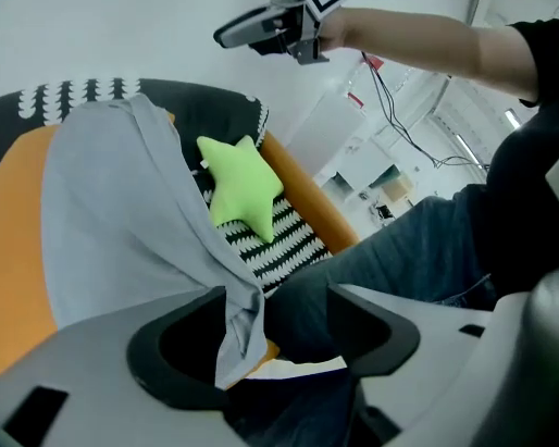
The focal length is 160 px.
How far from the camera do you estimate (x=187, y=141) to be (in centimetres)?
42.0

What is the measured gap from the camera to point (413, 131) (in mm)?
3751

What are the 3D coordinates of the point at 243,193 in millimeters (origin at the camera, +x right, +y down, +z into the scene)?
(-103, -85, 451)

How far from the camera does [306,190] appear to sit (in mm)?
611

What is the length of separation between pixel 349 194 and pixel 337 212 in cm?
154.6

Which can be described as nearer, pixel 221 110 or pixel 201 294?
pixel 201 294

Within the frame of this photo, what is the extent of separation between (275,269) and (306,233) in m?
0.192

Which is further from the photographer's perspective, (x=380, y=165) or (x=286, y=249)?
(x=380, y=165)

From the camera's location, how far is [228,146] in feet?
1.518

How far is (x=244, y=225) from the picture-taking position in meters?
0.512

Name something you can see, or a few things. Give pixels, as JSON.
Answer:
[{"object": "shorts", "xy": [113, 220]}]

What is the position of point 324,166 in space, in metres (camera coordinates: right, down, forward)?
(0.260, -0.321, 0.888)

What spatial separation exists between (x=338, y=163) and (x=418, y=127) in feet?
17.430

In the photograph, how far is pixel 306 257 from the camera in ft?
1.846

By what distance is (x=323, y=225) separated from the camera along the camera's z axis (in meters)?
0.600

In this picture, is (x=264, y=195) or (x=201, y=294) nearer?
(x=201, y=294)

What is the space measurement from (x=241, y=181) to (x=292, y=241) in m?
0.269

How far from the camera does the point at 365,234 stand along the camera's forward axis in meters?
1.959
